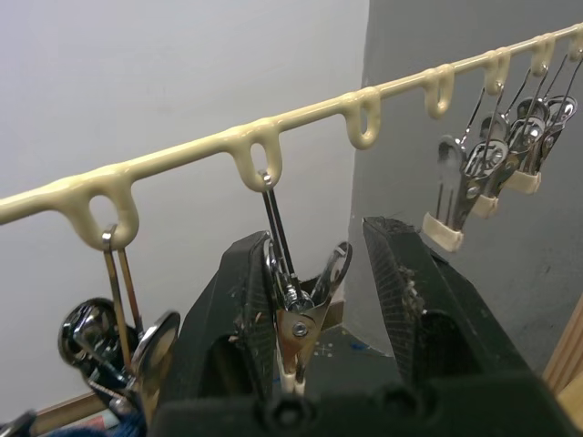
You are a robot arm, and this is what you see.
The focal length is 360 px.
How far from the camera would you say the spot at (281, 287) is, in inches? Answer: The depth is 4.6 in.
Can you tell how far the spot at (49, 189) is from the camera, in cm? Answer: About 8.1 cm from the camera.
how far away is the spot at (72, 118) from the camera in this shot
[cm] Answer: The depth is 57.9 cm.
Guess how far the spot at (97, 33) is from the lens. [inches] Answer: About 21.8 in.
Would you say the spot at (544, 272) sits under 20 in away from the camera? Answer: No.
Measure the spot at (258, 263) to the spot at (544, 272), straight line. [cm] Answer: Roughly 80.4 cm.
